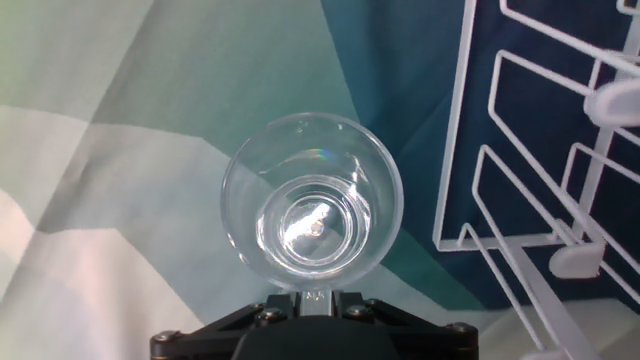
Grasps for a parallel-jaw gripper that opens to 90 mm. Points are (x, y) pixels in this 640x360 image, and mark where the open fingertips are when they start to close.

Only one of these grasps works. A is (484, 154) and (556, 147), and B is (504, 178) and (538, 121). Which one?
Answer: A

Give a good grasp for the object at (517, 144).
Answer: [[489, 148], [550, 152]]

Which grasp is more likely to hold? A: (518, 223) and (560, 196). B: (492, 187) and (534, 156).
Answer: A

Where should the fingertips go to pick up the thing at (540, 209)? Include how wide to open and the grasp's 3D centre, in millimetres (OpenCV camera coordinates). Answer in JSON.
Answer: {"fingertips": [[518, 217], [552, 193]], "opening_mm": 26, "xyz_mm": [143, 20, 307]}

